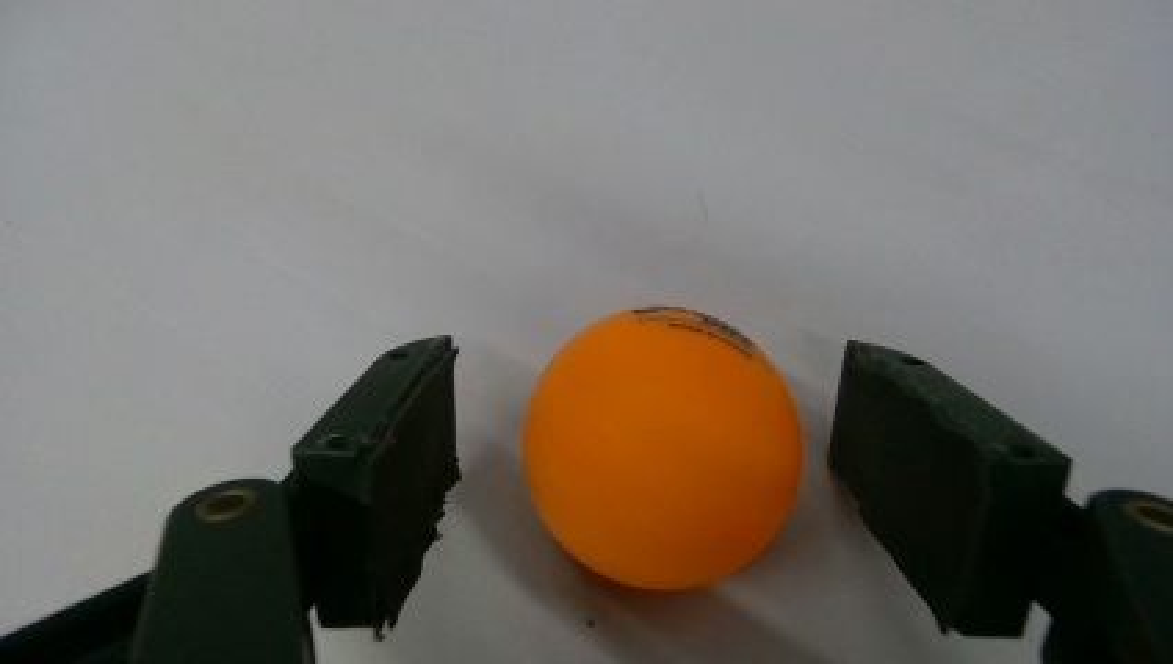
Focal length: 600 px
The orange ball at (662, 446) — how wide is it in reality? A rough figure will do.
4 centimeters
